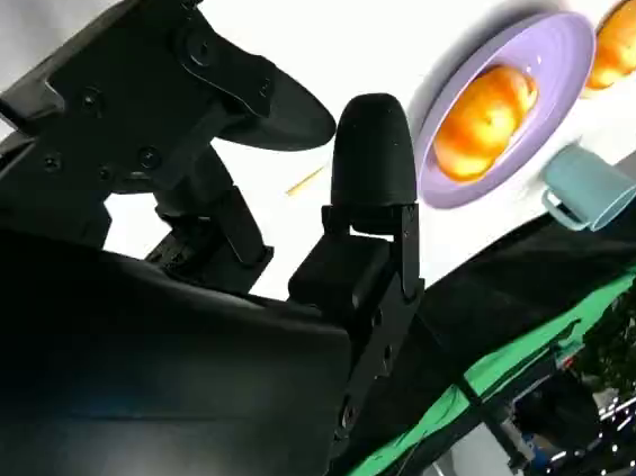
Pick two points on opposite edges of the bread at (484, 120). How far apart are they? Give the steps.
Real size ≈ 9.8 cm
Endpoints: (447, 177), (518, 70)
Apparent size = √((518 - 447)² + (177 - 70)²) = 128 px
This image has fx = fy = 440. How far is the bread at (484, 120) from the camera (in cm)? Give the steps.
Distance = focal length × real size / apparent size = 440 × 9.8 / 128 = 33.7 cm
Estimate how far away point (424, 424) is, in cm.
91.9
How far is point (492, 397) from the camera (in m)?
1.202
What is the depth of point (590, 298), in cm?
102.5
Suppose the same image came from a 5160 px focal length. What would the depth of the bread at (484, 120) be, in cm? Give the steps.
Distance = focal length × real size / apparent size = 5160 × 9.8 / 128 = 395.1 cm
